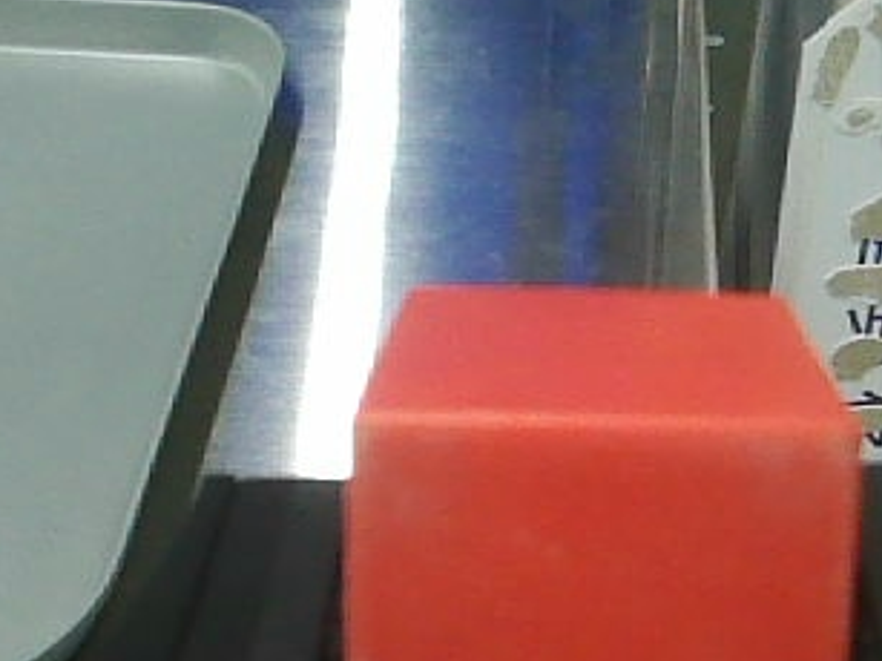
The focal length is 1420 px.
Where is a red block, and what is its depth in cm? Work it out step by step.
Location: (607, 481)
Endpoints: (345, 581), (851, 592)
Apparent size = sqrt((851 - 345)^2 + (592 - 581)^2) = 506 px
Physical size ≈ 3.2 cm
Depth = focal length * physical size / apparent size = 1420 * 3.2 / 506 = 9.0 cm
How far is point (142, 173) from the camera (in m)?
0.41
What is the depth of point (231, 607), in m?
0.09
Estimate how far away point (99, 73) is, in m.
0.44
